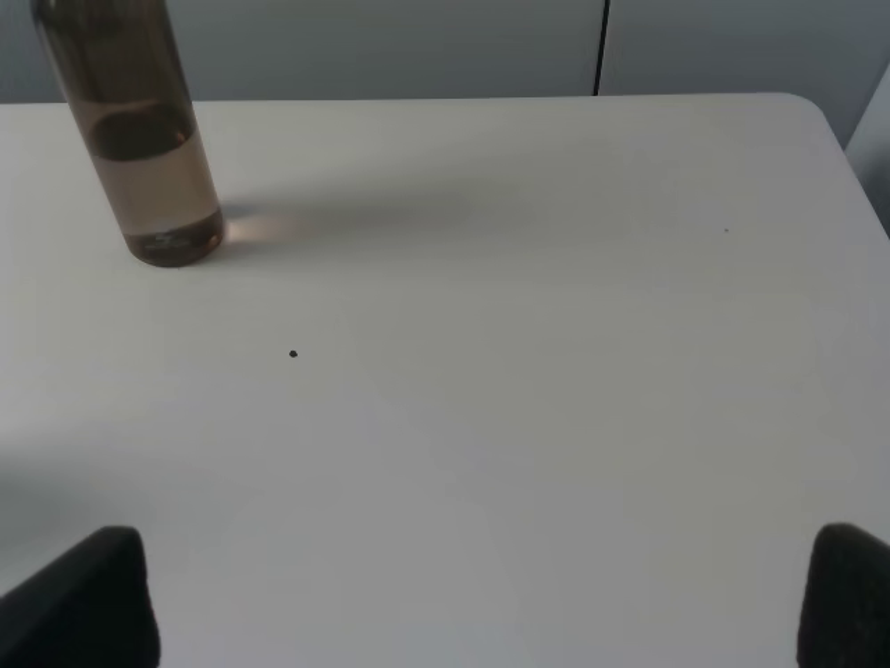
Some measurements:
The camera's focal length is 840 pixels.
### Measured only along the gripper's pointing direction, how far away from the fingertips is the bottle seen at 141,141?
Approximately 38.6 cm

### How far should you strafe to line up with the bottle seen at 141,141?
Left by 16.1 cm

